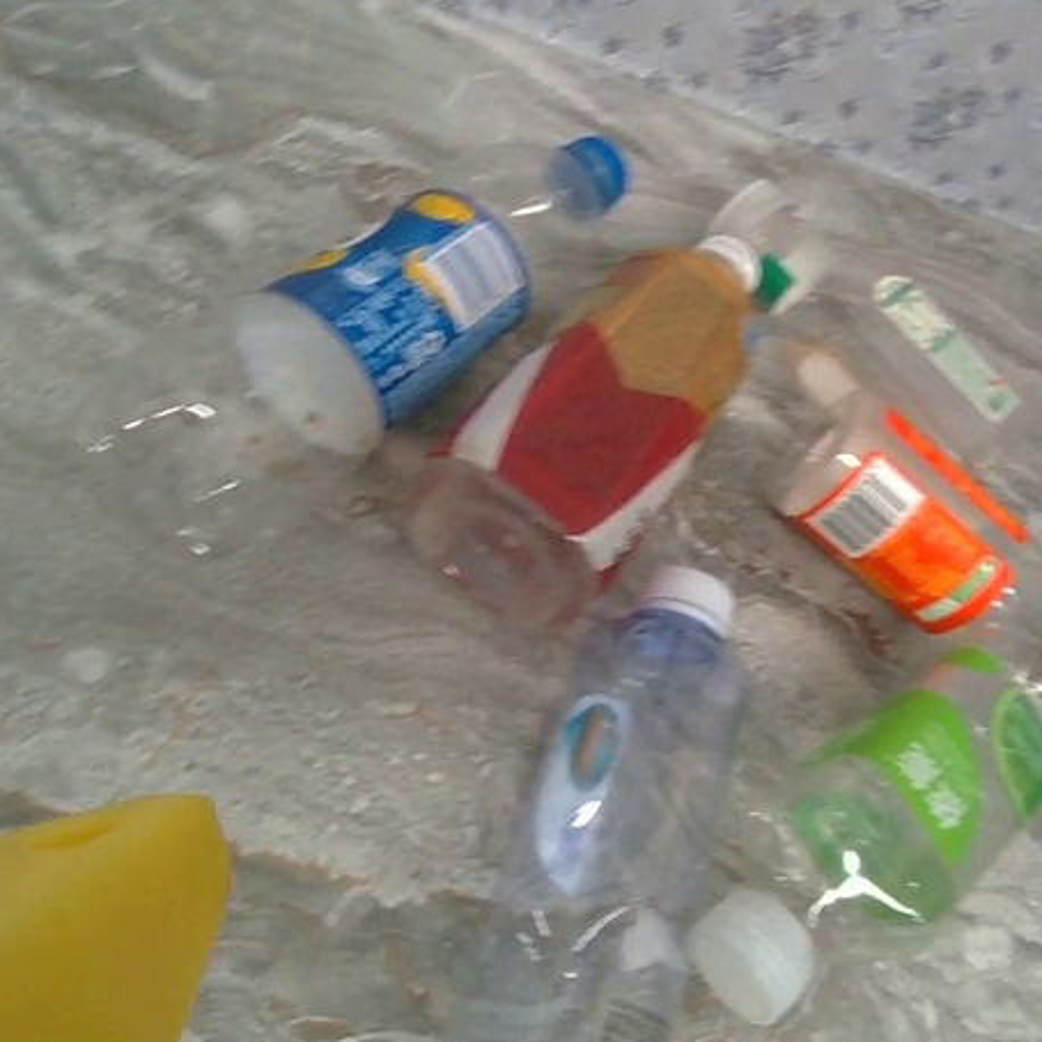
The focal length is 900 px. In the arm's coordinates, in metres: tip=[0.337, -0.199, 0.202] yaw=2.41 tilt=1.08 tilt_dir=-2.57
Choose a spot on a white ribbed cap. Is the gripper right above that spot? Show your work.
White ribbed cap: pixel (749, 944)
Spot straight below the gripper: (351, 986)
Error right in the picture ≈ 0.095 m
Error up in the picture ≈ 0.011 m
Picture right, in the arm's axes = (cos(yaw), sin(yaw)) = (cos(2.41), sin(2.41)) = (-0.744, 0.668)
Picture up, in the arm's axes = (-sin(yaw), cos(yaw)) = (-0.668, -0.744)
Move = error right × picture right + error up × picture up = 0.095 × (-0.744, 0.668) + 0.011 × (-0.668, -0.744) = (-0.078, 0.055) m
New position = tip + move = (0.337, -0.199) + (-0.078, 0.055) = (0.259, -0.144) m
Length of the move = √((-0.078)² + 0.055²) = 0.095 m
Lined up (within 0.02 m)? 0.095 ≥ 0.02, so no
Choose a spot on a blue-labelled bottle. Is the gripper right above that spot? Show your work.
Blue-labelled bottle: pixel (577, 971)
Spot straight below the gripper: (351, 986)
Error right in the picture ≈ 0.063 m
Error up in the picture ≈ 0.007 m
Picture right, in the arm's axes = (cos(yaw), sin(yaw)) = (cos(2.41), sin(2.41)) = (-0.744, 0.668)
Picture up, in the arm's axes = (-sin(yaw), cos(yaw)) = (-0.668, -0.744)
Move = error right × picture right + error up × picture up = 0.063 × (-0.744, 0.668) + 0.007 × (-0.668, -0.744) = (-0.052, 0.037) m
New position = tip + move = (0.337, -0.199) + (-0.052, 0.037) = (0.285, -0.162) m
Length of the move = √((-0.052)² + 0.037²) = 0.064 m
Lined up (within 0.02 m)? 0.064 ≥ 0.02, so no
